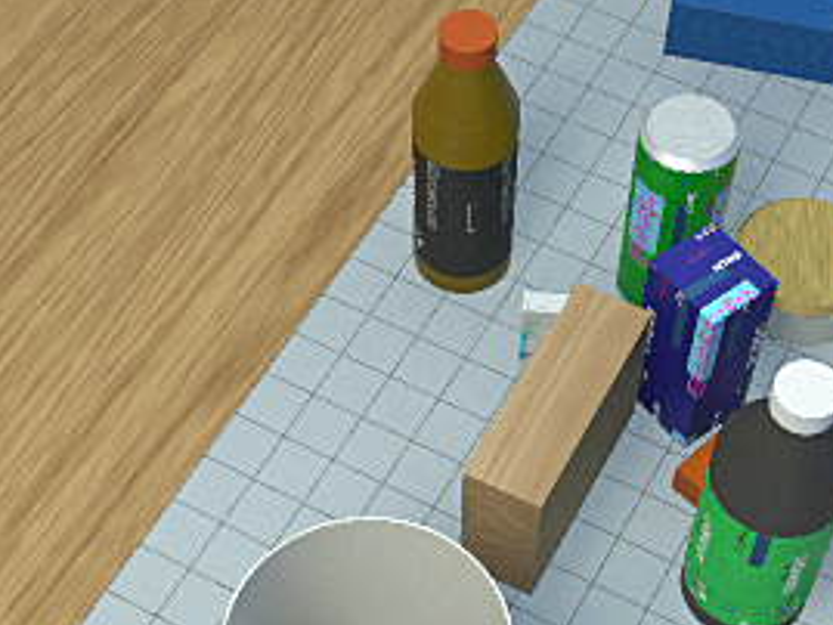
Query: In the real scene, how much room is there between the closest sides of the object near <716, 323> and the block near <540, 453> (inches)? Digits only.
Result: 0.2
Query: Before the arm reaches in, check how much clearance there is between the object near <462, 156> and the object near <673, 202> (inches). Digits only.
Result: 2.5
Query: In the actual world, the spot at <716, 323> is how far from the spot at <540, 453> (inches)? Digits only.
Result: 4.3
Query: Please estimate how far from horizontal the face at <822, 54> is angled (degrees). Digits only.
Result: 90
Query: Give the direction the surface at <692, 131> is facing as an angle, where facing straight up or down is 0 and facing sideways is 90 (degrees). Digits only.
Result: 0
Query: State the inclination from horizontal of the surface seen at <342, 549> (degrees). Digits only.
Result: 90
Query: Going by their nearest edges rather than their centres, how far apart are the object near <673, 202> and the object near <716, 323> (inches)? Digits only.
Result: 0.8
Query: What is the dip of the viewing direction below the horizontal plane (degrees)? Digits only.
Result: 53
